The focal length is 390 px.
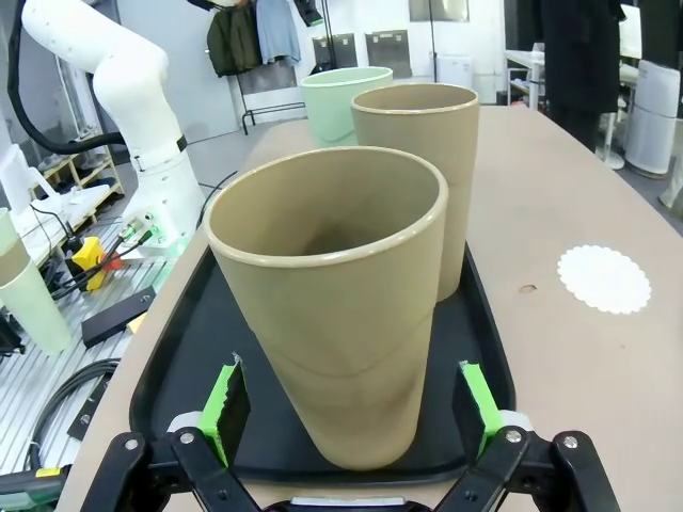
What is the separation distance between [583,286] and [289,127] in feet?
2.13

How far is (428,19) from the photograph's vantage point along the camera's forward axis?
3220 mm

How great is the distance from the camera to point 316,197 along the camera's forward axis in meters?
0.17

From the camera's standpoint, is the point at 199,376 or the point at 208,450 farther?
the point at 199,376

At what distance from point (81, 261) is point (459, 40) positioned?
3.93 m

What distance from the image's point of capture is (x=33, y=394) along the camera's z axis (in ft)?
1.47

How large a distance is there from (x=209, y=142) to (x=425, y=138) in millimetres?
4183

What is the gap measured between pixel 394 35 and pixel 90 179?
3.14 metres

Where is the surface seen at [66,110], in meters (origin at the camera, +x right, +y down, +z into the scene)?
(-2.510, -1.440, 2.655)

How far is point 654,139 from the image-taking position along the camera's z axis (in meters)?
2.04

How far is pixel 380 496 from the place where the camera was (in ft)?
0.62

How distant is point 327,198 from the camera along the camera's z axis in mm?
173

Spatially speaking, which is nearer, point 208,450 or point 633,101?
point 208,450

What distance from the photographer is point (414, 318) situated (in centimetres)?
12.7

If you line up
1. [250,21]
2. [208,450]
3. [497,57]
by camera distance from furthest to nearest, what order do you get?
1. [497,57]
2. [250,21]
3. [208,450]

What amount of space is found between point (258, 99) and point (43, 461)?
407.7cm

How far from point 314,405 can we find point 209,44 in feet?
12.95

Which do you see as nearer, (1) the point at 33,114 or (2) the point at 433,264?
(2) the point at 433,264

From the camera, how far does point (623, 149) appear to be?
253.7 cm

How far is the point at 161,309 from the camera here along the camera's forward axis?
0.34 metres

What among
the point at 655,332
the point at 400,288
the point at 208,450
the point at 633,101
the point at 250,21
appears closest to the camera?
the point at 208,450

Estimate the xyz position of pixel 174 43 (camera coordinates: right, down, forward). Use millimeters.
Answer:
(-1750, -2341, 3261)

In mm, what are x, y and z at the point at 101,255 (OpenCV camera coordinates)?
(-466, -26, 647)
